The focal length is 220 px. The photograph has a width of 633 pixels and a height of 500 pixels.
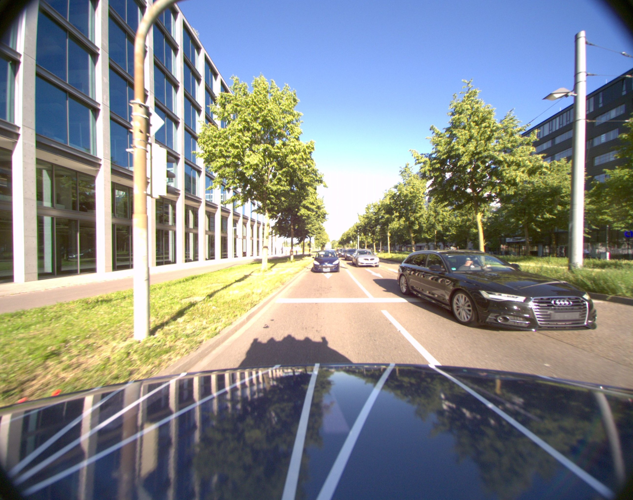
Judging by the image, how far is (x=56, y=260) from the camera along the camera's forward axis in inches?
580

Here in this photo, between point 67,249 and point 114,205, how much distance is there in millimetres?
4509

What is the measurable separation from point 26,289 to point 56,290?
1206 millimetres

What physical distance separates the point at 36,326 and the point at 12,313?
8.19ft

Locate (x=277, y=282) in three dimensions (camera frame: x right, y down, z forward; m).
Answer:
(-1.82, 1.35, 9.99)

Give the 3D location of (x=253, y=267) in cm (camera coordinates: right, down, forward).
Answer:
(-554, 126, 1909)

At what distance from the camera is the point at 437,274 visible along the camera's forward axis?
6.43m

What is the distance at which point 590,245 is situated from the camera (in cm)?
3877

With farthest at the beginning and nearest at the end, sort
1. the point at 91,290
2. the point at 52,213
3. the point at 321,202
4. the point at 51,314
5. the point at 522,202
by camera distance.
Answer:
the point at 321,202
the point at 522,202
the point at 52,213
the point at 91,290
the point at 51,314

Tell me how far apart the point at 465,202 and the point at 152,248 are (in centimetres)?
2365

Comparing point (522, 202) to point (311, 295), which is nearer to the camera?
point (311, 295)

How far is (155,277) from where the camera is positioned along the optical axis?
13.7 meters

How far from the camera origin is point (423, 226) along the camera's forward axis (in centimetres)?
4889

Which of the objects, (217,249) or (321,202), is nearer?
(217,249)

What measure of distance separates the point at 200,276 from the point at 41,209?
9318 millimetres

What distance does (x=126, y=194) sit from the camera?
3.33 metres

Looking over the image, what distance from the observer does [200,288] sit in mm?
8996

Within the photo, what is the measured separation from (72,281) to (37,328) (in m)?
9.14

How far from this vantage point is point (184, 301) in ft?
21.1

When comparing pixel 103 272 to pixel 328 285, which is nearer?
pixel 328 285

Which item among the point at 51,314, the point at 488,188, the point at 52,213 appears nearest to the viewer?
the point at 51,314

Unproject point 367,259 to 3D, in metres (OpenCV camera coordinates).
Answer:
(4.03, 0.55, 17.90)

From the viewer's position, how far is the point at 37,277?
1106 cm
